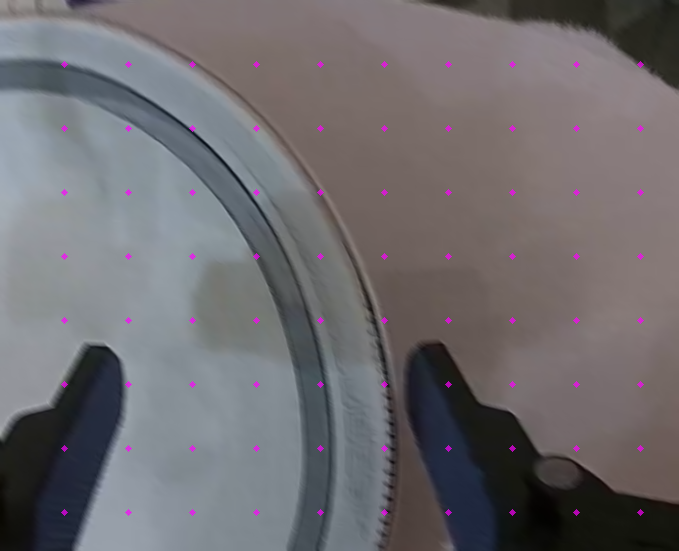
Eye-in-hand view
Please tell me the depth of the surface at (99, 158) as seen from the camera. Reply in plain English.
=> The range from the camera to the surface at (99, 158) is 0.134 meters.
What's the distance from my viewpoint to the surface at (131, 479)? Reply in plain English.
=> The depth of the surface at (131, 479) is 0.138 meters.
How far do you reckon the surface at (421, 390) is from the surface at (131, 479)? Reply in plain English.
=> The estimated distance from the surface at (131, 479) to the surface at (421, 390) is 0.078 meters.
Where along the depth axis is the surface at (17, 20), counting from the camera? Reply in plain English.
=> Measured from the camera, the surface at (17, 20) is 0.124 meters away.
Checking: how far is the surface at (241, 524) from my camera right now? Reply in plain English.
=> From the lens, the surface at (241, 524) is about 0.127 meters away.
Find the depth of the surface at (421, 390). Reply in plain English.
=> From the lens, the surface at (421, 390) is about 0.109 meters away.
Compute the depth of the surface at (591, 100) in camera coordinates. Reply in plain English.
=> The z-distance from the camera to the surface at (591, 100) is 0.144 meters.
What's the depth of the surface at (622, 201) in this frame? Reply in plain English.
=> In this image, the depth of the surface at (622, 201) is roughly 0.141 meters.
